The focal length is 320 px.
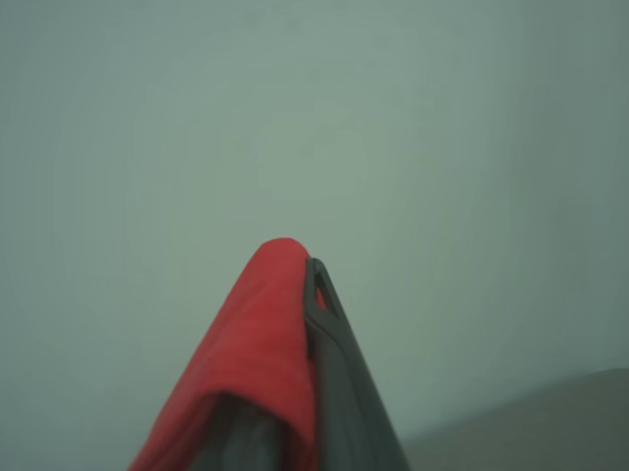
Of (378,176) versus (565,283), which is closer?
(378,176)

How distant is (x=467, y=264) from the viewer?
54.4 centimetres

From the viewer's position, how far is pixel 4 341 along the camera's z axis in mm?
363

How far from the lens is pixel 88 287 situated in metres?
0.384

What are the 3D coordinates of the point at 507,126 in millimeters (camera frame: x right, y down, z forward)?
(318, -179, 539)

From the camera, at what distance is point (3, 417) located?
0.370 meters

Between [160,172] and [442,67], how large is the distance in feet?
1.357

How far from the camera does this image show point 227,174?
411 millimetres

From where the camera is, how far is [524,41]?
0.519 metres

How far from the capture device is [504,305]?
0.586 metres

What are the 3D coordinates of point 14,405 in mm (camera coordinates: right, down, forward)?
(-379, 212, 373)

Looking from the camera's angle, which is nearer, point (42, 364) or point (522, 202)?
point (42, 364)

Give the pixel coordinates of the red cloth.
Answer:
(262, 327)

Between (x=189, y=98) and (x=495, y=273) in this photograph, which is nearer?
(x=189, y=98)

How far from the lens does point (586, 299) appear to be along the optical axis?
662 mm

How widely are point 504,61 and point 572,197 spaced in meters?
0.296

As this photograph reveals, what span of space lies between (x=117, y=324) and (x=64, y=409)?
0.136 metres

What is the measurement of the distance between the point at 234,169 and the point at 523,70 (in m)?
0.488
